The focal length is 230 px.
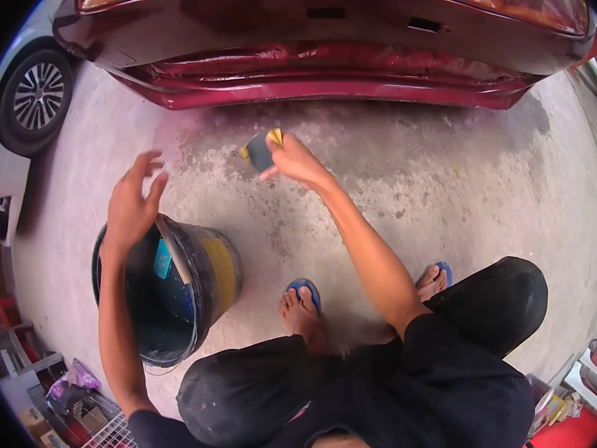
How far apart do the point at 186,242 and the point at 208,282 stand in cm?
7.9

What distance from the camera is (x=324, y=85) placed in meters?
0.412

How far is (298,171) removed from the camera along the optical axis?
339mm

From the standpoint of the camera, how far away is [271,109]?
25.75 inches

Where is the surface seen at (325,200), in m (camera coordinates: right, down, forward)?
(0.040, -0.035, 0.343)

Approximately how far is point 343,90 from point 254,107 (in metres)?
0.348

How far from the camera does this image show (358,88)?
0.406 meters

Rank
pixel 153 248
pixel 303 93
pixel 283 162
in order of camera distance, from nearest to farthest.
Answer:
pixel 283 162 → pixel 303 93 → pixel 153 248

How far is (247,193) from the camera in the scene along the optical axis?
65.2 centimetres

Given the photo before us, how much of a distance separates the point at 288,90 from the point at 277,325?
0.618m

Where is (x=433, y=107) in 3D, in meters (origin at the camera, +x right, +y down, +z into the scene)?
(0.445, -0.398, 0.603)

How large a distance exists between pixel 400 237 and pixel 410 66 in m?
0.451

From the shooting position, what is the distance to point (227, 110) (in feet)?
2.175

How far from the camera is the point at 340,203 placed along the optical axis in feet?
1.095

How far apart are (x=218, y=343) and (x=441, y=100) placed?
937mm

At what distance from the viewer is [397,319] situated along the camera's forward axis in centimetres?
33.0

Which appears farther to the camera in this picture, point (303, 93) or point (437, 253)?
point (437, 253)

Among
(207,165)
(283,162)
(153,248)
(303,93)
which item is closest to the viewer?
(283,162)

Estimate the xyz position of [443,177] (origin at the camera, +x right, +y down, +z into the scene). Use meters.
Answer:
(0.438, -0.146, 0.591)

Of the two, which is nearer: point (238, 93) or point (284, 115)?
point (238, 93)

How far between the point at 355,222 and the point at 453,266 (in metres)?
0.484

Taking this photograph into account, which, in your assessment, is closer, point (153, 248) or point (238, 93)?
point (238, 93)

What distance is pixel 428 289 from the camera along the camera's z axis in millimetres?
549
